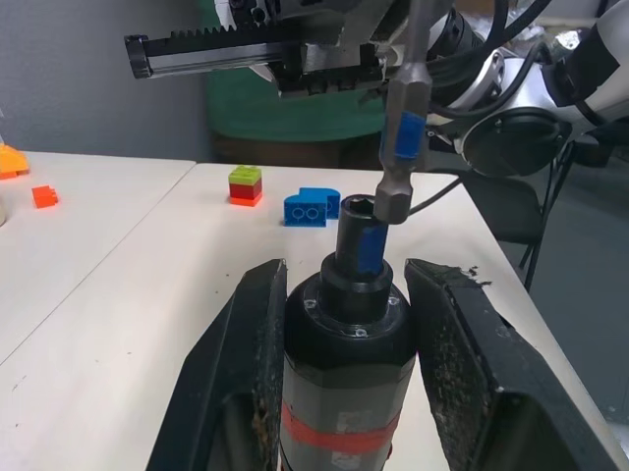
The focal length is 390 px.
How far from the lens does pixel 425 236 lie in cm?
41.5

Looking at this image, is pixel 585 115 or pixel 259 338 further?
pixel 585 115

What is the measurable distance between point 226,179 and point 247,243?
183mm

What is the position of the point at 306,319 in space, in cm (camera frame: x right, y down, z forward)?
(-0.2, 1.7, 8.3)

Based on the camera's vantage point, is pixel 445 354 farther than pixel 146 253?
No

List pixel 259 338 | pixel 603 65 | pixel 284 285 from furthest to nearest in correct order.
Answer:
pixel 603 65, pixel 284 285, pixel 259 338

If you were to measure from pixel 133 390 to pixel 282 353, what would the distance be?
216 millimetres

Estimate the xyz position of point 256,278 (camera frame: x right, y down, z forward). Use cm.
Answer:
(-1.2, 0.8, 7.9)

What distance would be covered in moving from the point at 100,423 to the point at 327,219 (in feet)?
0.949

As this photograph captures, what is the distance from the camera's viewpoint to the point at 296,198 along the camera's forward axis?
424 millimetres

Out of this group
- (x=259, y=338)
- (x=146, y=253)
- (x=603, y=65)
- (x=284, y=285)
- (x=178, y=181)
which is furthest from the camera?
(x=178, y=181)

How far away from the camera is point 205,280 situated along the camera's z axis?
13.81 inches

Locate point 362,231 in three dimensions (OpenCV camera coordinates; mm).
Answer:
(9, -1, 75)

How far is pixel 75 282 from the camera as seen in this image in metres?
0.348

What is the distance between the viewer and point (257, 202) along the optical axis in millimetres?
484

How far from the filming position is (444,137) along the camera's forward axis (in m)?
0.299

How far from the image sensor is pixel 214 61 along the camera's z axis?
13.8cm

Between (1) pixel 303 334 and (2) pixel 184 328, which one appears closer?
(1) pixel 303 334

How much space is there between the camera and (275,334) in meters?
0.073

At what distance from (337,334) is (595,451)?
4.4 cm

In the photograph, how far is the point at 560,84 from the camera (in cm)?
26.4

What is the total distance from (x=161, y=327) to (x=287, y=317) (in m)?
0.247
